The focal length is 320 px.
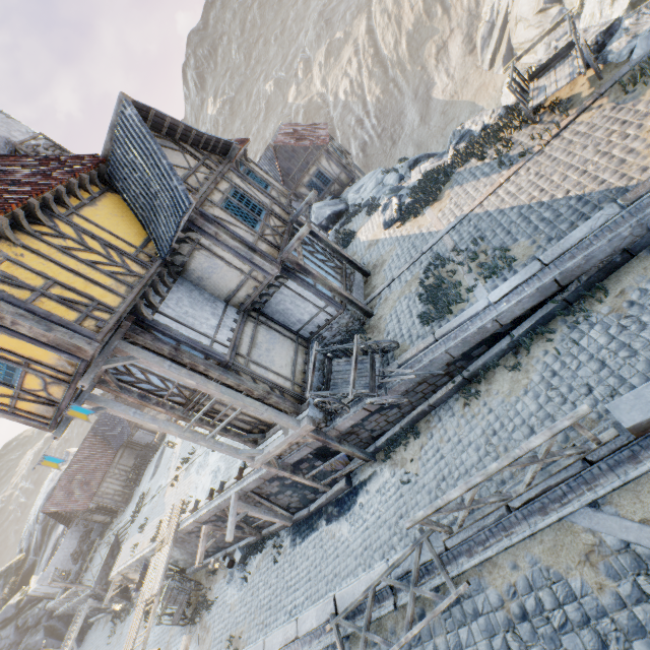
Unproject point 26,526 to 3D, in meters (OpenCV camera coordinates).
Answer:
(-41.22, 27.88, 44.94)

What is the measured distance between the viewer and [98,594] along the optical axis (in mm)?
26516

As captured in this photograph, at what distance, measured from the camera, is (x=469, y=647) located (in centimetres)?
507

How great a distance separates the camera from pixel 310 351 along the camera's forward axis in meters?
12.7

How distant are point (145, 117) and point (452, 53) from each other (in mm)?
42156

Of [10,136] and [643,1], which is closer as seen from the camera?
[10,136]

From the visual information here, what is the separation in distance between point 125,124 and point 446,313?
10.6m

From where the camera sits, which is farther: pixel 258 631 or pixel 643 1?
pixel 643 1

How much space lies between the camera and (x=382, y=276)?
13.2 meters

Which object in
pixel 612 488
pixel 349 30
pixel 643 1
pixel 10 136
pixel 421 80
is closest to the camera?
pixel 612 488

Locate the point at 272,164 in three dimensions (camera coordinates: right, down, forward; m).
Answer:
(-4.05, -12.45, 25.14)

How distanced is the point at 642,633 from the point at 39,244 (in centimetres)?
1231

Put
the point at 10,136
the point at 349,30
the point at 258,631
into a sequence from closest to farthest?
the point at 10,136 → the point at 258,631 → the point at 349,30

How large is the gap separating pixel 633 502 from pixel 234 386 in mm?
8938

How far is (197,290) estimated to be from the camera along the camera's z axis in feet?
35.5

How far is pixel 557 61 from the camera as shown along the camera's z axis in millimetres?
9633

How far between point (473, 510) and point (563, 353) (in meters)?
4.07

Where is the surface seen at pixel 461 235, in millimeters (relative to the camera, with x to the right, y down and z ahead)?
(4387, -2887, 10438)

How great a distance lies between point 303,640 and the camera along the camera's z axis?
24.6ft

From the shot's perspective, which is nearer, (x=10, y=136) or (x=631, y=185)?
(x=631, y=185)

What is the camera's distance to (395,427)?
11.1 m

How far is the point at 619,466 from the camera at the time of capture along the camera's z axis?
15.5ft

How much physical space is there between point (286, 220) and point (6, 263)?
8.17 metres
